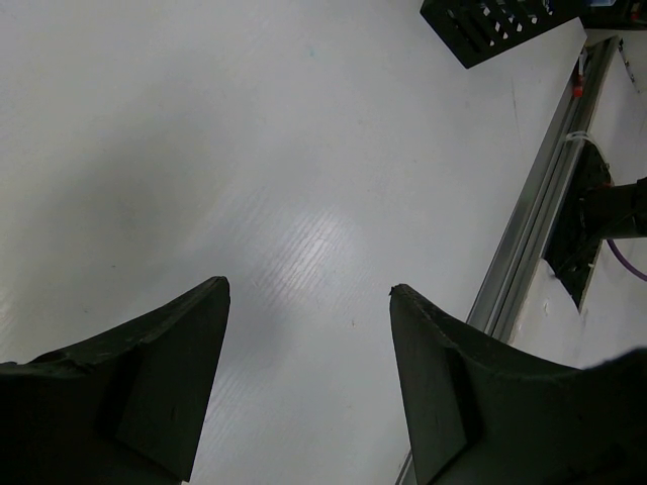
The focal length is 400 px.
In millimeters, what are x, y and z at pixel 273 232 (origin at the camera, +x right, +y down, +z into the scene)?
(-32, -8, 254)

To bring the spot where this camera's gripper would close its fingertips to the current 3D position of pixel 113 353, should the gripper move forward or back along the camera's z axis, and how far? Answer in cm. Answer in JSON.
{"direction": "back", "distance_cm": 7.1}

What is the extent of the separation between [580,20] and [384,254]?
0.493 meters

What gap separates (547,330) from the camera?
433mm

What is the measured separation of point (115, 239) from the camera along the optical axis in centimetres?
20.2

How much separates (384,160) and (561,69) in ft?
1.152

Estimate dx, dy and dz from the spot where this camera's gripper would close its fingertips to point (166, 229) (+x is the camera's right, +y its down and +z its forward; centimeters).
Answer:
(-8.0, -2.6, 6.7)

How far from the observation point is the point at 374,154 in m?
0.307

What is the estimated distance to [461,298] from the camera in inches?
14.16

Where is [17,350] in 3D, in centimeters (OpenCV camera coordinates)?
(-13.8, 4.7, 17.7)

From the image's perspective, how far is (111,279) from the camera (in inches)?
7.88

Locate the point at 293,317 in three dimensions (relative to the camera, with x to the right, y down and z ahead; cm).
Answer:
(-1.9, 4.7, 25.9)

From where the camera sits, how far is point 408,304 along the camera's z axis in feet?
0.387

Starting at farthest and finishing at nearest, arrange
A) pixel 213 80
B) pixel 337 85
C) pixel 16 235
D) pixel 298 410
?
pixel 337 85, pixel 298 410, pixel 213 80, pixel 16 235

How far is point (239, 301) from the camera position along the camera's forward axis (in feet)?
0.782

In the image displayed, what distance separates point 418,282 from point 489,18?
0.747ft

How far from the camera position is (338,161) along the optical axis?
287mm

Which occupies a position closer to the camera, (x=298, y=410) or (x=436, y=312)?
(x=436, y=312)

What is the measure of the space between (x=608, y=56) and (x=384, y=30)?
0.468 m

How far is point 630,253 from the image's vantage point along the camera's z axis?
0.591 meters

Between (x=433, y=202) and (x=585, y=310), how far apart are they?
311 millimetres

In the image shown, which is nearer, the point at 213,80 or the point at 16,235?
the point at 16,235

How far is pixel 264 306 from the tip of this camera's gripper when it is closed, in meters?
0.105

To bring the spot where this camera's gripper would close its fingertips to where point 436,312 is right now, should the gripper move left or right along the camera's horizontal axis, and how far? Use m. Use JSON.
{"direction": "right", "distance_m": 0.037}

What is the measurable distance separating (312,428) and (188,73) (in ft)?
0.772

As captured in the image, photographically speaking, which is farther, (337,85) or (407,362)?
(337,85)

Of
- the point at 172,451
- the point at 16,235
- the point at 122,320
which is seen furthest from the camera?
the point at 122,320
